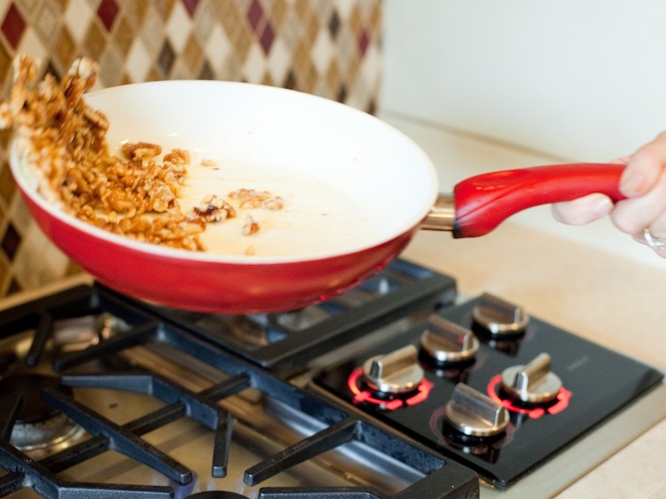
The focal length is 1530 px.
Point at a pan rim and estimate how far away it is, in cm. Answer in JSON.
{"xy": [224, 257], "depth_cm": 92.0}
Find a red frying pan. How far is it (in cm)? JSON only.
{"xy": [317, 190], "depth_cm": 107.4}
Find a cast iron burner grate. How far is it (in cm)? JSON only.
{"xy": [323, 319], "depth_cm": 124.2}
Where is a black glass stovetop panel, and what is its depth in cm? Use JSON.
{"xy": [528, 423], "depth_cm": 108.2}
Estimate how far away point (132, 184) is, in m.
1.015
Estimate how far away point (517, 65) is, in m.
1.411
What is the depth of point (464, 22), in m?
1.446
